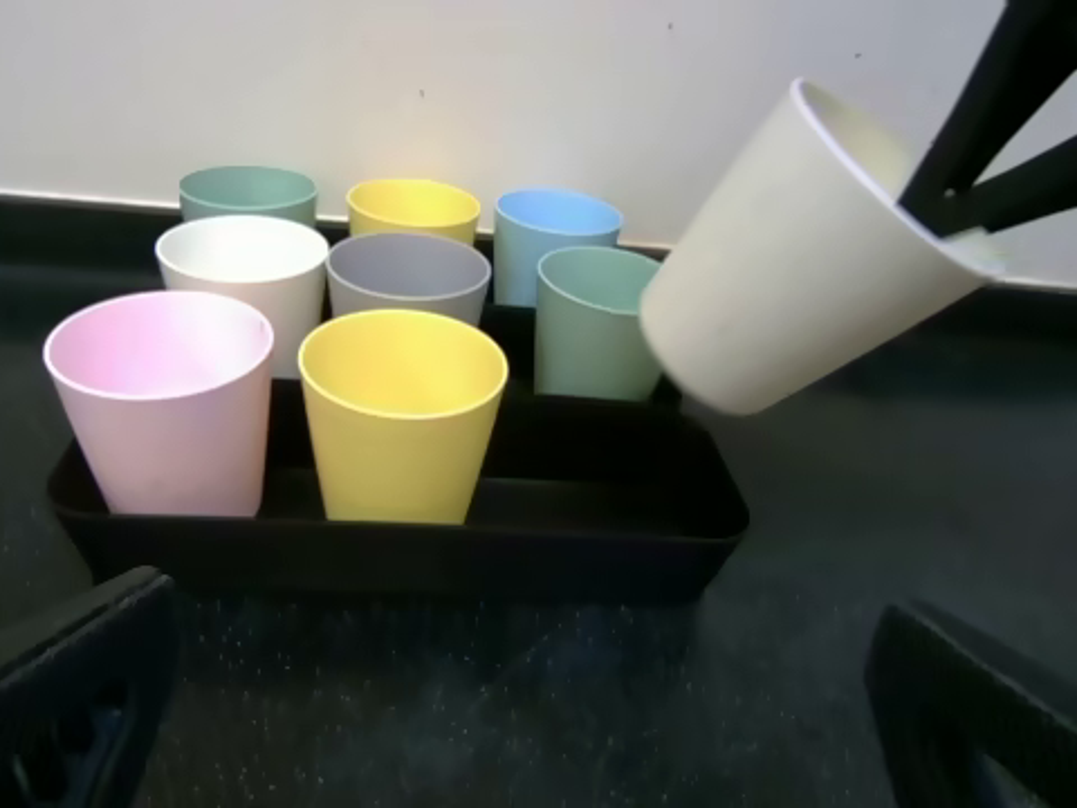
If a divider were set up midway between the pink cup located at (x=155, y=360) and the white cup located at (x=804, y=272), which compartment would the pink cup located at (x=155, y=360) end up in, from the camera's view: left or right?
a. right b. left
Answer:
b.
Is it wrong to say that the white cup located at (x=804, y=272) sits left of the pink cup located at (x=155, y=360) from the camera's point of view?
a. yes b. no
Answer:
a.
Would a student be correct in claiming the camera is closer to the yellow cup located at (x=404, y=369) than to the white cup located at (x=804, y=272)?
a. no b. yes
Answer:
a.
